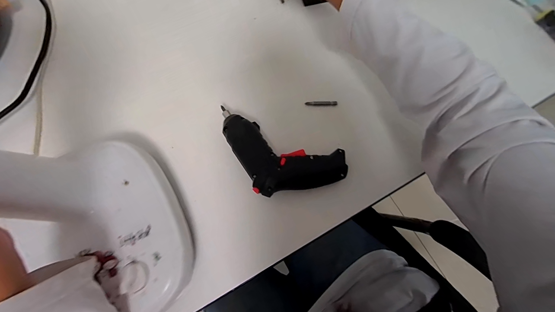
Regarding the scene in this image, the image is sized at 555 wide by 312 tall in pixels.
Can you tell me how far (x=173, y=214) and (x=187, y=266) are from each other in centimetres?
6.2

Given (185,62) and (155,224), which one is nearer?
(155,224)

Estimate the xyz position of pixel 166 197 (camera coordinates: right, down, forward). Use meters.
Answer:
(-0.132, 0.049, 0.298)

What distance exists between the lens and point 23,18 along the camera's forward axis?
40.8 cm

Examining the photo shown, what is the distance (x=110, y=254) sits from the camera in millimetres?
273

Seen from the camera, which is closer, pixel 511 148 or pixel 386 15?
pixel 511 148

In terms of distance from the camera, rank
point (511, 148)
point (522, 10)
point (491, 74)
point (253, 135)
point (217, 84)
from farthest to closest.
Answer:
1. point (522, 10)
2. point (217, 84)
3. point (253, 135)
4. point (491, 74)
5. point (511, 148)

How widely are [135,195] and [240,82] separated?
21.3cm

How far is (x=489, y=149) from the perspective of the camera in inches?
8.77

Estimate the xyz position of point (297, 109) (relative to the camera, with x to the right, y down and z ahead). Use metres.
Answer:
(0.029, -0.070, 0.372)

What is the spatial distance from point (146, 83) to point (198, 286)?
0.302 metres

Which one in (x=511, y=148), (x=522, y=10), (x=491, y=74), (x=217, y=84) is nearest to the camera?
(x=511, y=148)

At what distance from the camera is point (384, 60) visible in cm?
29.1

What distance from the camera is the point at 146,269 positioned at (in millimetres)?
269

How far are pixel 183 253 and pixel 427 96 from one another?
0.321 m

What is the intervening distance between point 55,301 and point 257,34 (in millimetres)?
404

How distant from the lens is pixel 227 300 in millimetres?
490

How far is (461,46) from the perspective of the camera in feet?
0.825

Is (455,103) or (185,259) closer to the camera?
(455,103)

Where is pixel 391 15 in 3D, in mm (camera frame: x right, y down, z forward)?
(120, -147, 261)

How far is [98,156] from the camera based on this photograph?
0.293 meters

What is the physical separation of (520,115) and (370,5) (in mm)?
179

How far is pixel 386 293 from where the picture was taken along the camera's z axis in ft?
1.359
